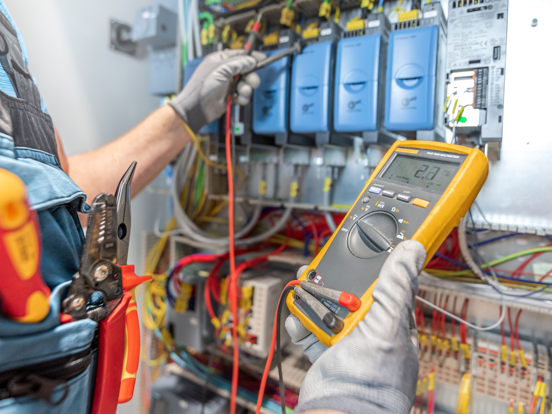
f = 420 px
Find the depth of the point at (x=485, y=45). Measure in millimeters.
roughly 461 millimeters
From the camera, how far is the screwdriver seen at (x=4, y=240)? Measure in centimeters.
roughly 23.4 centimeters
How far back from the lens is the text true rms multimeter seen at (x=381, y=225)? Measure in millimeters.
roughly 401 millimeters
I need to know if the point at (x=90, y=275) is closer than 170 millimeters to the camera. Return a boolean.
false
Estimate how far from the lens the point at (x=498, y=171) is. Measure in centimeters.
roughly 57.1 centimeters
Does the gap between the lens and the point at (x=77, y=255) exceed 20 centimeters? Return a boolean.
true
